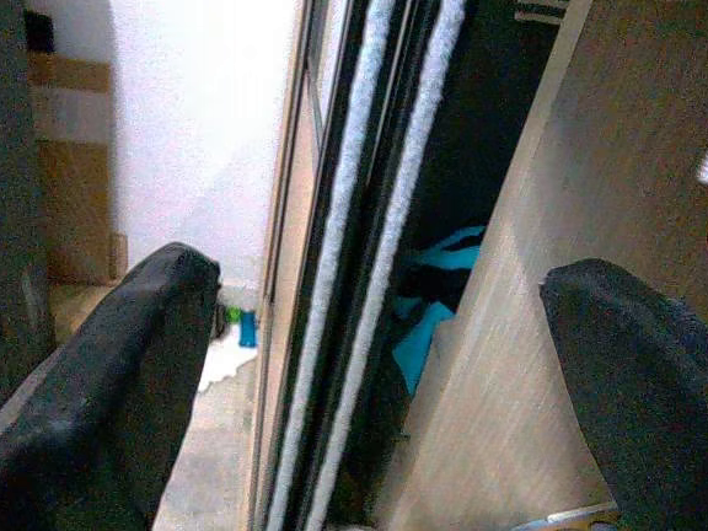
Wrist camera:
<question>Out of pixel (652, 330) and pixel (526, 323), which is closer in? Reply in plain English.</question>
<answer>Out of pixel (652, 330) and pixel (526, 323), closest to the camera is pixel (652, 330).</answer>
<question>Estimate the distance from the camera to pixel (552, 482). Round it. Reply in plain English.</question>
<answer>The camera's distance to pixel (552, 482) comes out to 52 centimetres.</answer>
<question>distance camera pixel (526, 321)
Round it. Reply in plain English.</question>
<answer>Pixel (526, 321) is at a depth of 41 centimetres.</answer>
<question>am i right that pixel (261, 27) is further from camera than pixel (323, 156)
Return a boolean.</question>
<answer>True</answer>
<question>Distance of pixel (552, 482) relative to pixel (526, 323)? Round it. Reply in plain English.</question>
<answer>The estimated distance from pixel (552, 482) to pixel (526, 323) is 22 centimetres.</answer>
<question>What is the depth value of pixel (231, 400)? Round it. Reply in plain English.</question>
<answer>The camera sees pixel (231, 400) at a depth of 104 centimetres.</answer>
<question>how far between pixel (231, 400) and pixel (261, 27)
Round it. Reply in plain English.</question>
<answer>The distance separating pixel (231, 400) and pixel (261, 27) is roughly 77 centimetres.</answer>
